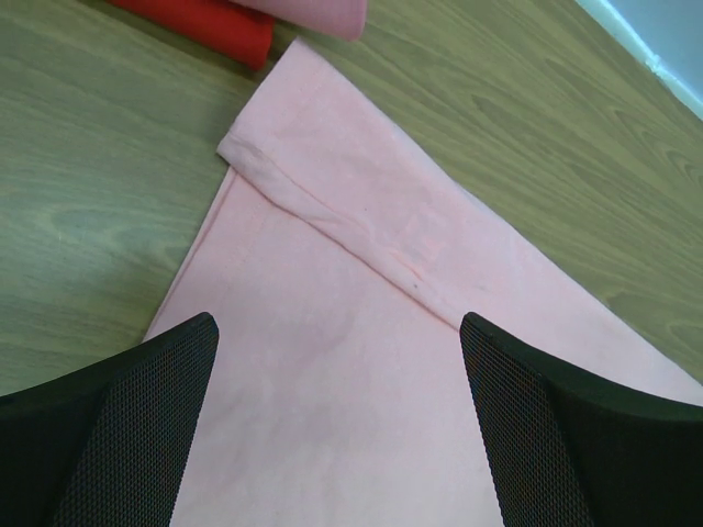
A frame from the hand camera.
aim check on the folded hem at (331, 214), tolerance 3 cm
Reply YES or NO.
NO
